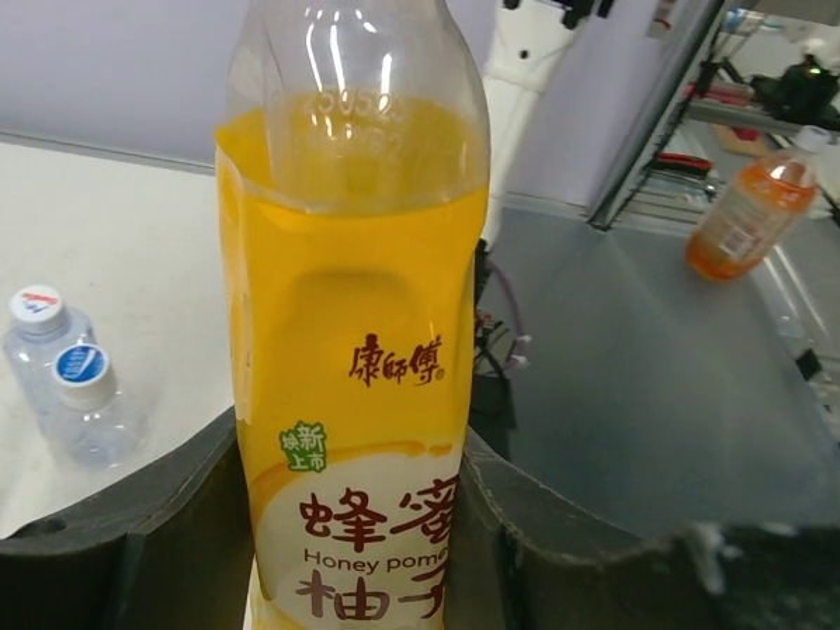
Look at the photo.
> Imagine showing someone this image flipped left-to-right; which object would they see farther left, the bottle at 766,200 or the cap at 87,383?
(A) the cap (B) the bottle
(B)
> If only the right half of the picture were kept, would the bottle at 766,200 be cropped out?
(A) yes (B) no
(B)
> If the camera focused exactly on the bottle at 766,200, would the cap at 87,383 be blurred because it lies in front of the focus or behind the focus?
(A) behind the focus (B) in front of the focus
(B)
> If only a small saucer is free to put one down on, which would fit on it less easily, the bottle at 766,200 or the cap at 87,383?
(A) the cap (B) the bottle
(B)
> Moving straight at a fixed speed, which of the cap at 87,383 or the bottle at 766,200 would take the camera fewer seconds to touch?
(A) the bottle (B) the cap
(B)
